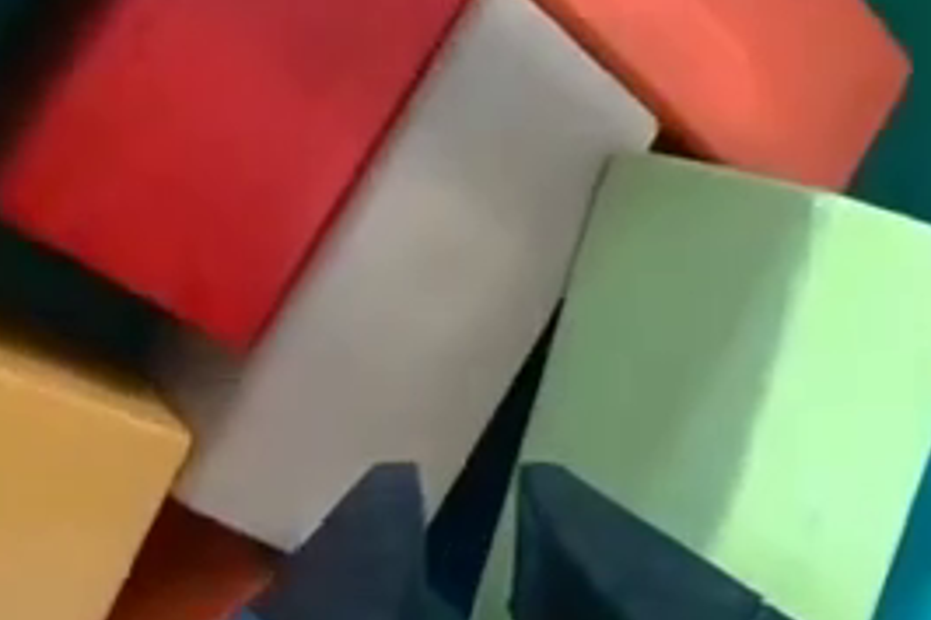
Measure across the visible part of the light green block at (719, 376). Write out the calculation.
True span ~ 4.1 cm
Edges: (560, 320), (929, 451)
Apparent span = sqrt((929 - 560)**2 + (451 - 320)**2) = 392 px
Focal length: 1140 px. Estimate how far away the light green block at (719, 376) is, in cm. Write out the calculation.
Distance = focal length * true span / apparent span = 1140 * 4.1 / 392 = 11.9 cm
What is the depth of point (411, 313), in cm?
12.0
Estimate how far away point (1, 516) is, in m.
0.096
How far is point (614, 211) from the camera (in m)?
0.125
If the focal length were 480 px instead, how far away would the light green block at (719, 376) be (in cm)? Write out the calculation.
Distance = focal length * true span / apparent span = 480 * 4.1 / 392 = 5.0 cm
